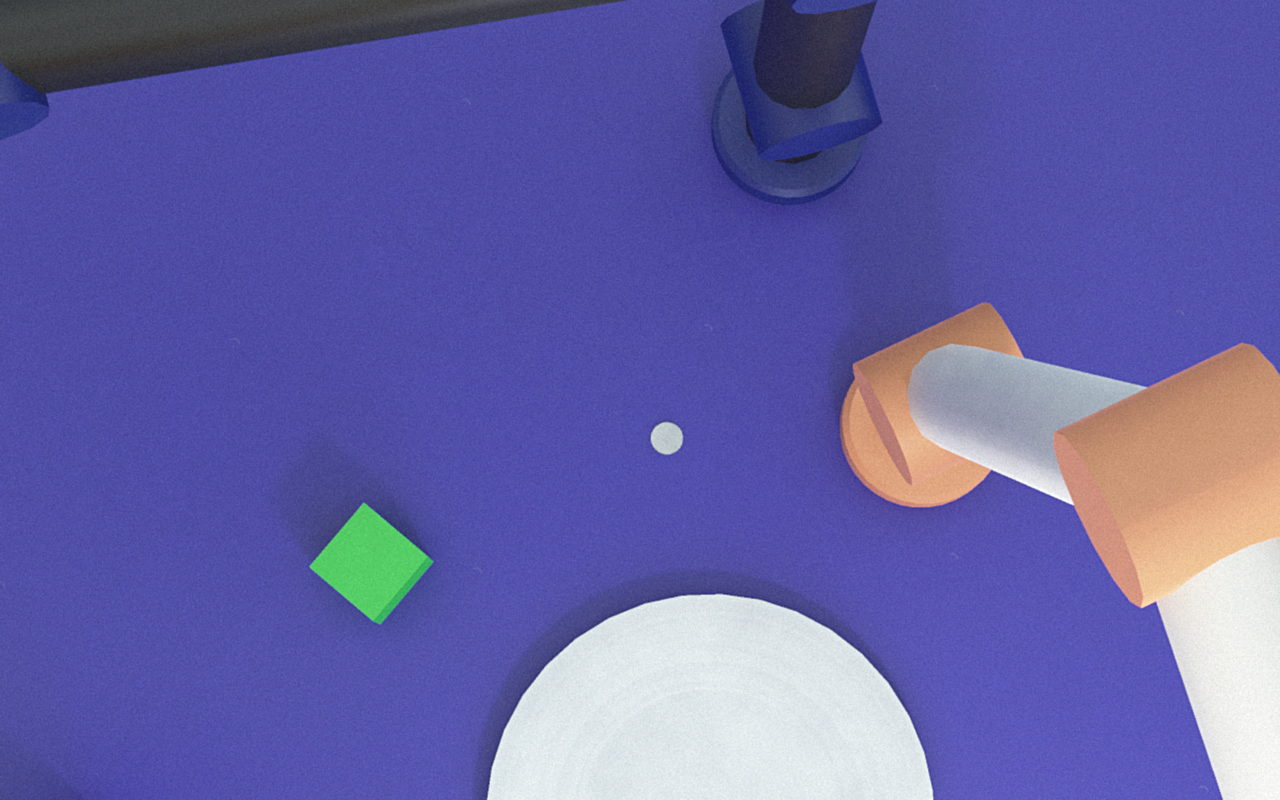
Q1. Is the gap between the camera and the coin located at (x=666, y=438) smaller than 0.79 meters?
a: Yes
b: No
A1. b

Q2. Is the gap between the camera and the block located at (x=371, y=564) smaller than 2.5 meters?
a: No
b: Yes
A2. b

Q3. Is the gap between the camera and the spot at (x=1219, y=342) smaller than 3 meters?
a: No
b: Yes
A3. b

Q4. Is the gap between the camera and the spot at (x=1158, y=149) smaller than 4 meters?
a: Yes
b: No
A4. a

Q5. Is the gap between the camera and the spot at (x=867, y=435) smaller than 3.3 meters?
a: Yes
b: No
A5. a

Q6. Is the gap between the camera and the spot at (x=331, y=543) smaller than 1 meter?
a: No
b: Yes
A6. a

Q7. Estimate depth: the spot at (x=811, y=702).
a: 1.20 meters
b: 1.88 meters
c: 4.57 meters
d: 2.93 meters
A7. b

